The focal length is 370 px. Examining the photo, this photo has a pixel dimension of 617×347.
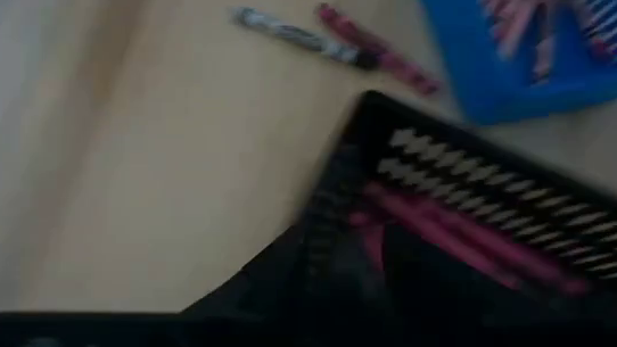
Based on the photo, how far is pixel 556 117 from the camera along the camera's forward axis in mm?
200

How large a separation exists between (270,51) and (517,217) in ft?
0.51

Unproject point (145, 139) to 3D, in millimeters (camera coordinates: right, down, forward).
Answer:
(-88, -18, 199)

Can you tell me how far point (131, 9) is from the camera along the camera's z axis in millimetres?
227

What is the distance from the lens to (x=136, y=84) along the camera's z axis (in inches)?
8.27

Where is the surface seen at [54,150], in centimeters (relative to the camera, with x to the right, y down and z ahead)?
(-13.6, -1.2, 19.8)

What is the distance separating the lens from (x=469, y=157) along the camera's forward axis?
144 millimetres

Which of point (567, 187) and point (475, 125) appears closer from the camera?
point (567, 187)

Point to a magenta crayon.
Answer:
(386, 58)

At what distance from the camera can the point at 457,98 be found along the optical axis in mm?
200

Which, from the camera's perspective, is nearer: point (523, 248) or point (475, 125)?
point (523, 248)

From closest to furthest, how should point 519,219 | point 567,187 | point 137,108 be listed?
point 567,187
point 519,219
point 137,108

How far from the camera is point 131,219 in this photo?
18.5cm

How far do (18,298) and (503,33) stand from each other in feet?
0.95

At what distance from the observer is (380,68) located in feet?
0.69

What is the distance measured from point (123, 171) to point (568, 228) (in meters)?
0.21

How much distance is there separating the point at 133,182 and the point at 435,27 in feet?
0.61

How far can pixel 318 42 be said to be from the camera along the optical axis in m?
0.21

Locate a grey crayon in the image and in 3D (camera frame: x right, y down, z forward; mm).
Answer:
(288, 35), at (-11, -80, 214)
